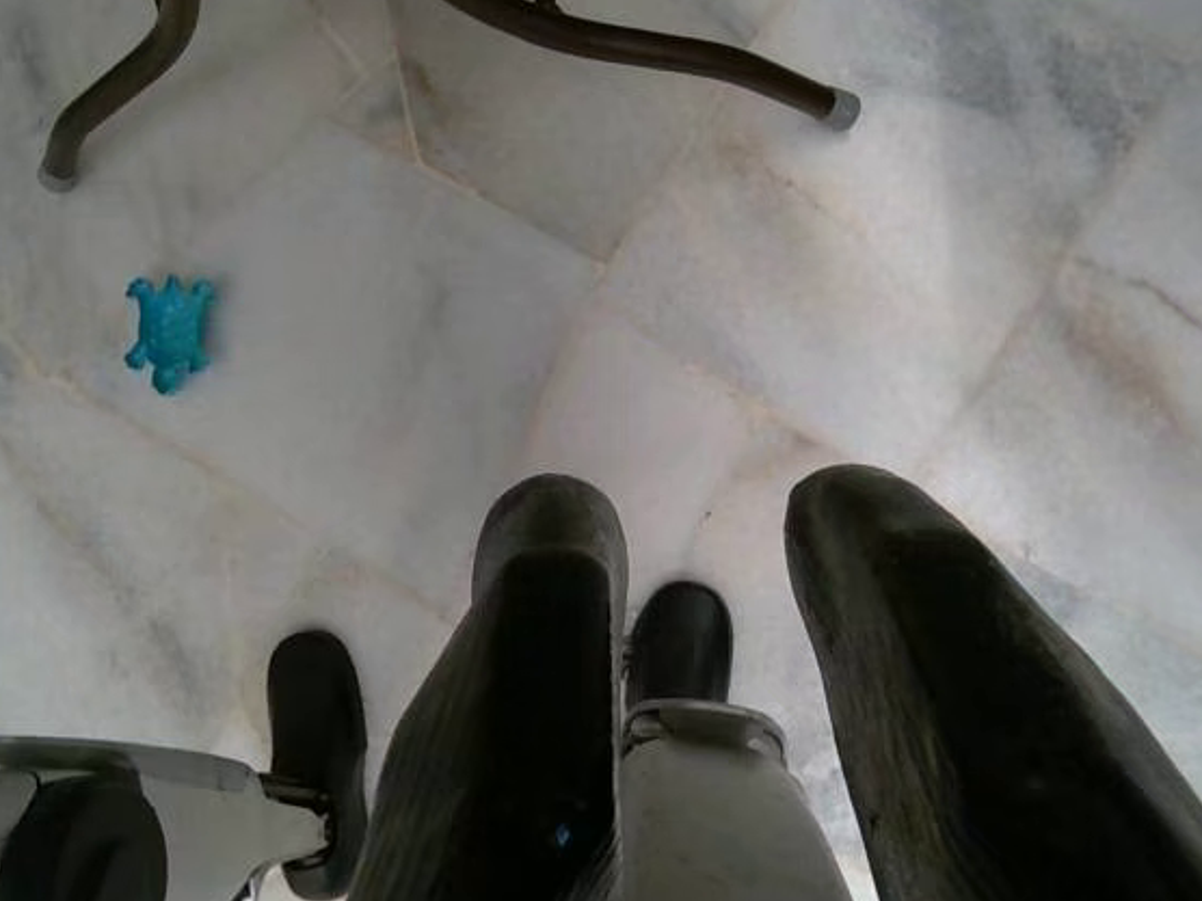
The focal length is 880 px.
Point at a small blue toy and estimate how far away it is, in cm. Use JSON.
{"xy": [169, 329], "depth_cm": 66.3}
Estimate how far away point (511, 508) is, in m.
0.127
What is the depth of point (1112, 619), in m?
0.614
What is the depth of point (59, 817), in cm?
30.3
